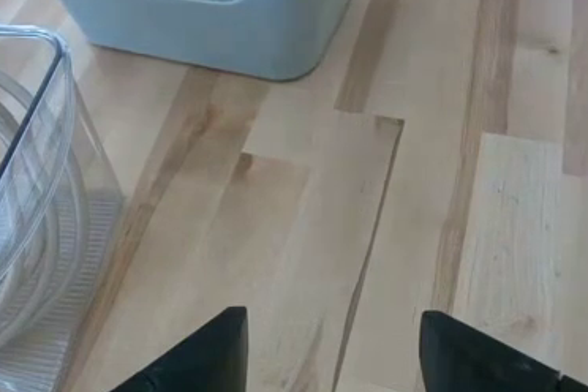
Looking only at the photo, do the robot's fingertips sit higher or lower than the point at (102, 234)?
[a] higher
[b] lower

[b] lower

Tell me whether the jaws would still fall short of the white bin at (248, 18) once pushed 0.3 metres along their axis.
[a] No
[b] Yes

[a] No

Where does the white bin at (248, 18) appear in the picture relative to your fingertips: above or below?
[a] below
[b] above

[b] above

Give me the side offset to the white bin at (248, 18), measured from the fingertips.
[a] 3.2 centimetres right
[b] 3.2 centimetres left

[b] 3.2 centimetres left

